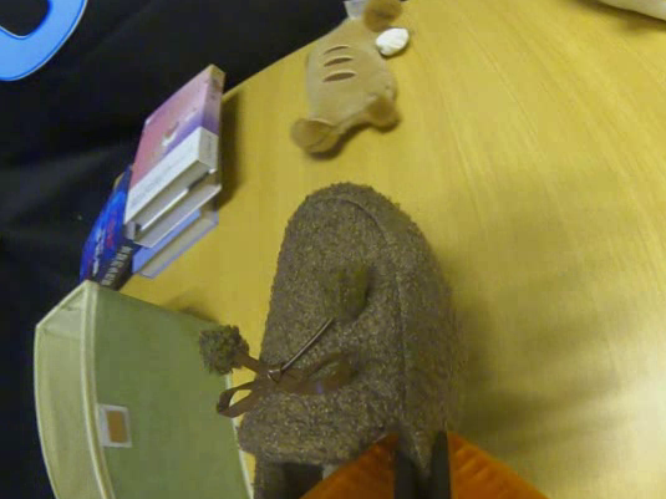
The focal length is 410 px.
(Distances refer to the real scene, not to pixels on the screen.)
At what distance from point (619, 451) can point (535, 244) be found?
18.1 centimetres

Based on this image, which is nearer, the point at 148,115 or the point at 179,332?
the point at 179,332

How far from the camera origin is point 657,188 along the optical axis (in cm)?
22.5

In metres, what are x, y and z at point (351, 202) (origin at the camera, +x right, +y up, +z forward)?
(0.007, 0.023, 0.175)

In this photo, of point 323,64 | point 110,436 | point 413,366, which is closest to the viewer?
point 413,366

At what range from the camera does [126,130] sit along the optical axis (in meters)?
0.811

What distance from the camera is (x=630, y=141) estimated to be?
0.249m

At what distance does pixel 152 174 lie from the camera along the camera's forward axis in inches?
19.91

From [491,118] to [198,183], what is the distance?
34.2 centimetres

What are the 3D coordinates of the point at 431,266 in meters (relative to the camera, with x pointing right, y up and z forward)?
(0.039, -0.008, 0.161)

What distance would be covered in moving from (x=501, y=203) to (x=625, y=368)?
174 millimetres

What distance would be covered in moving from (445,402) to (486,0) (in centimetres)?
54.5

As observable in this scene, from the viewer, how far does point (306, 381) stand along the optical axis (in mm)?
138

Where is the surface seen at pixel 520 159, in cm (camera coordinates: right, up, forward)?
(15.1, 8.9, 30.5)

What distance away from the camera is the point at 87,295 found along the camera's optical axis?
0.322m

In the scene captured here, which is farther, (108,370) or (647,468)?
(108,370)

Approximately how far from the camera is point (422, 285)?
0.499 ft

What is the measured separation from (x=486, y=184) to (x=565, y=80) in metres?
0.149

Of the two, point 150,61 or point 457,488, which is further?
point 150,61

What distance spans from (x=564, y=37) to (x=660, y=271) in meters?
0.301

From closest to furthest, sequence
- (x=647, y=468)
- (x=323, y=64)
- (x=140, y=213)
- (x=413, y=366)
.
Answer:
(x=413, y=366) < (x=647, y=468) < (x=323, y=64) < (x=140, y=213)

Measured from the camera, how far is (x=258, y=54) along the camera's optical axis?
673 mm

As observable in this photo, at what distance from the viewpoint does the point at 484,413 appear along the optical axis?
9.84 inches
